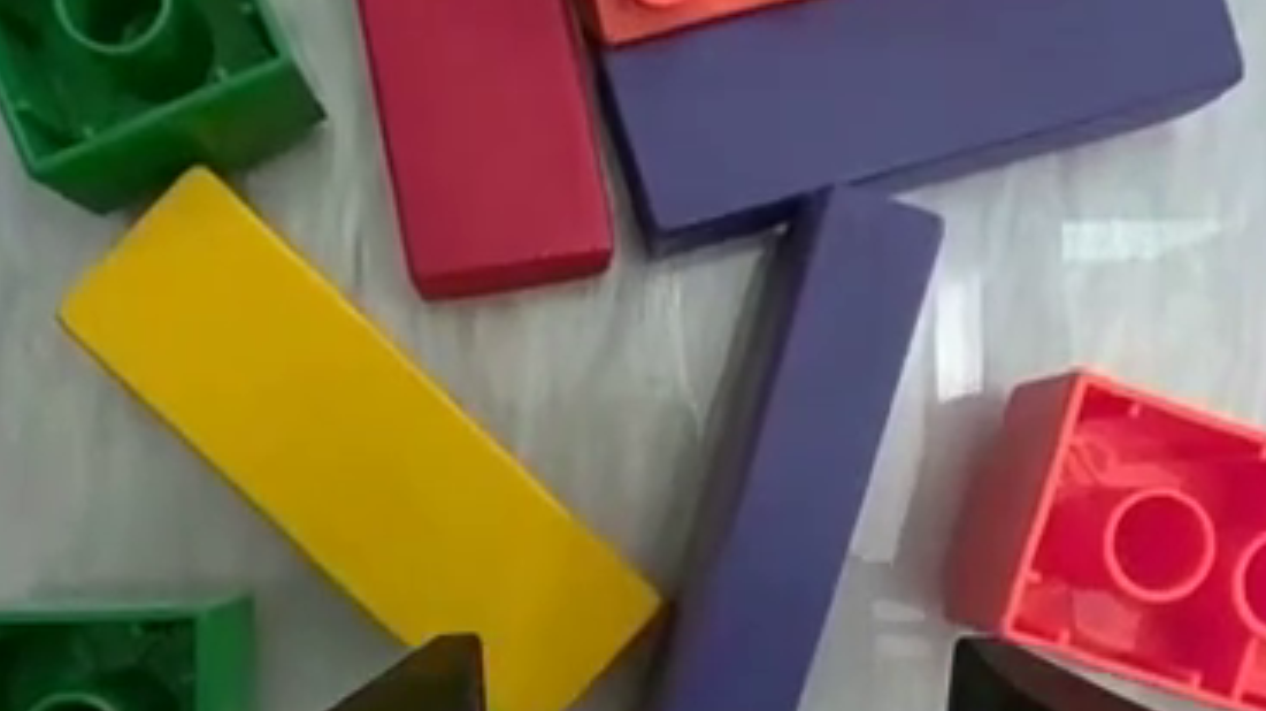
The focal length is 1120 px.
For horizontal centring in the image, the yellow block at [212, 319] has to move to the right.
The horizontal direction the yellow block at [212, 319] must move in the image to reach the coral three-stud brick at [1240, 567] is right.
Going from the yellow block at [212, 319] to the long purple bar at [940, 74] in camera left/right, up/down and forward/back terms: 8.7 cm to the right, 3.0 cm up and 0.4 cm forward.
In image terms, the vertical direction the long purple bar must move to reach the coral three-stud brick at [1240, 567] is down.
